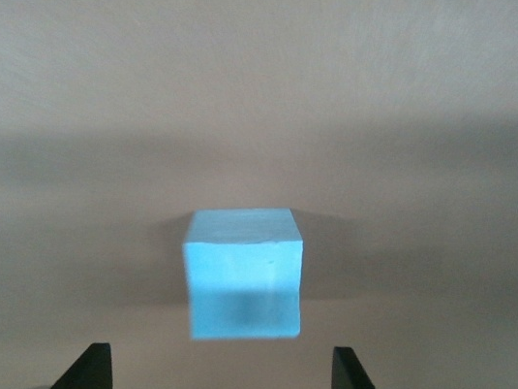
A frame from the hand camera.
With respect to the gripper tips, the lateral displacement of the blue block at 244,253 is 1.0 cm to the right.
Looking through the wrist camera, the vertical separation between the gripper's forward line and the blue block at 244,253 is 4.7 cm up.
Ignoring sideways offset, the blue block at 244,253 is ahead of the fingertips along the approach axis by 2.2 cm.
